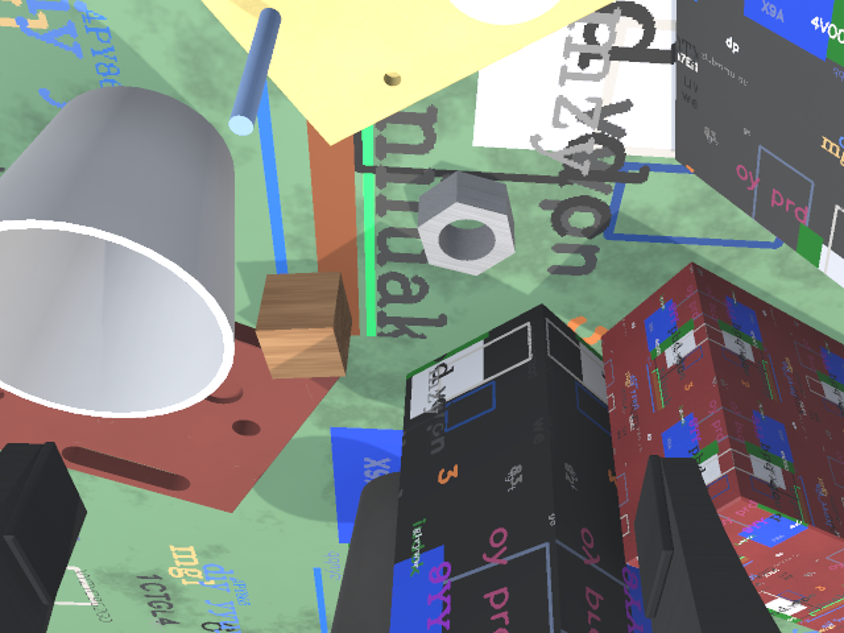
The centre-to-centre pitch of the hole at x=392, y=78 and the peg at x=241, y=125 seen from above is 3.8 centimeters.
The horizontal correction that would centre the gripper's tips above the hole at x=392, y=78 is 4.5 centimeters.
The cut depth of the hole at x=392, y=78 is 0.5 centimeters.
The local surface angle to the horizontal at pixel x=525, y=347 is 90 deg.
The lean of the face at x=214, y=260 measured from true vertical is 10 deg.
